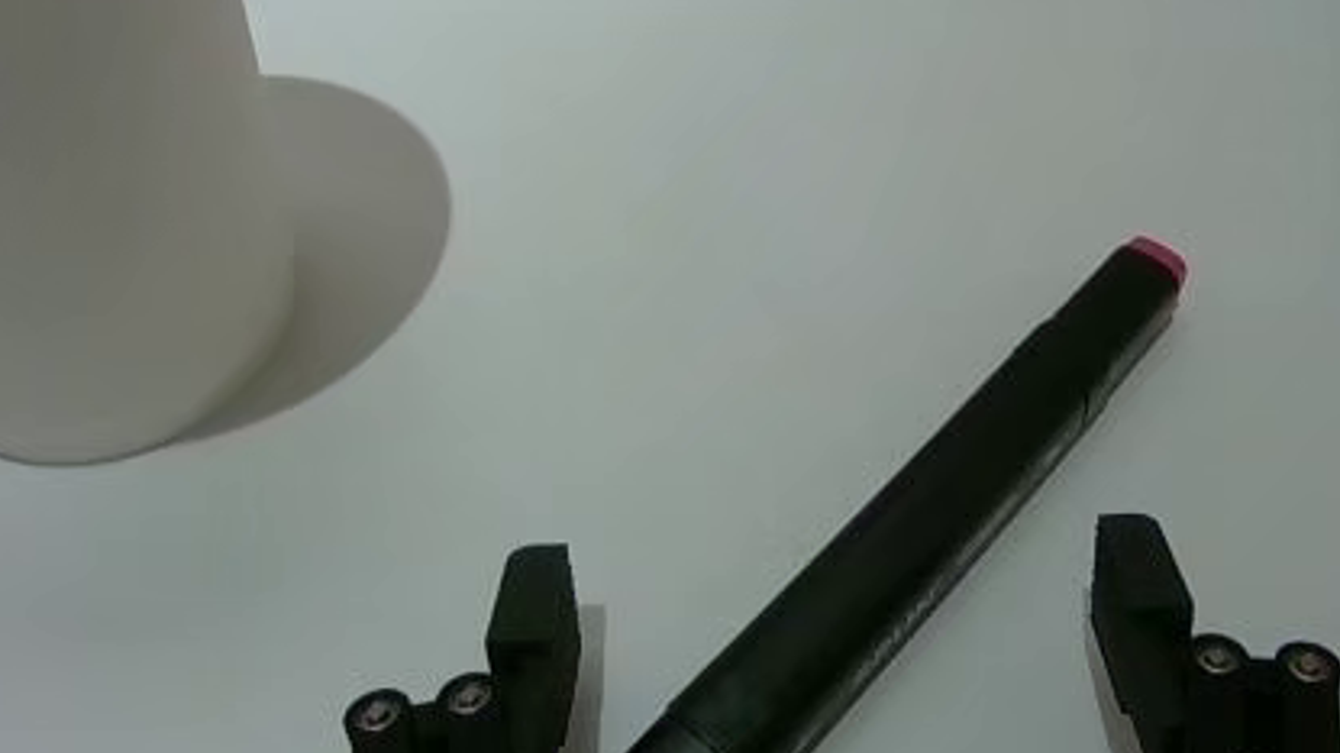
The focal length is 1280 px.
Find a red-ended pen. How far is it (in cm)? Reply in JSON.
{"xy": [734, 735], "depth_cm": 16.7}
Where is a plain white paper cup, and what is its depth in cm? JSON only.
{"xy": [30, 185], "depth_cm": 16.5}
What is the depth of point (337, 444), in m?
0.220
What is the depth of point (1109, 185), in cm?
26.6
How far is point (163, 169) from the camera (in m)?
0.180
